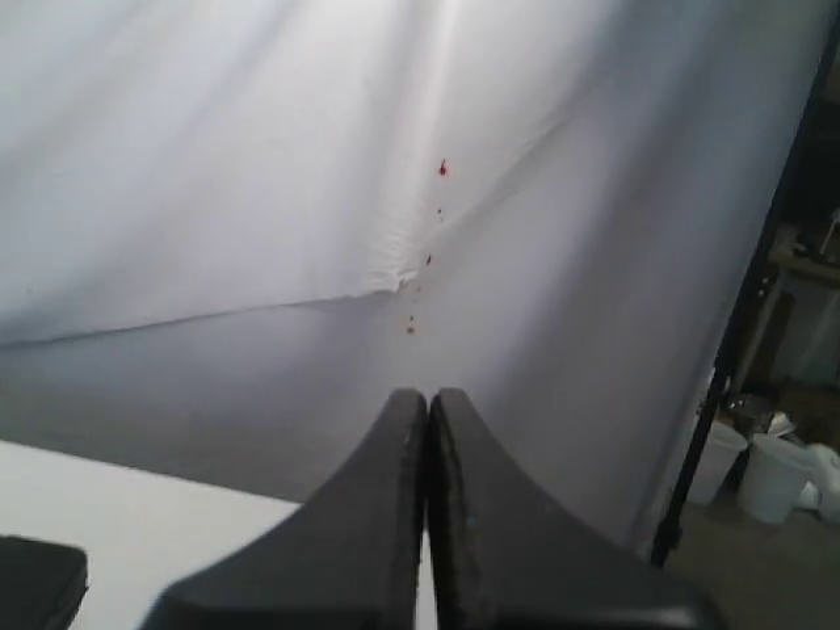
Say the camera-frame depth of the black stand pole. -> 3.4 feet.
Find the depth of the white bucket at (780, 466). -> It's roughly 8.6 feet from the lens.
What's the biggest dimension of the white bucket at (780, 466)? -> Approximately 1.2 feet.
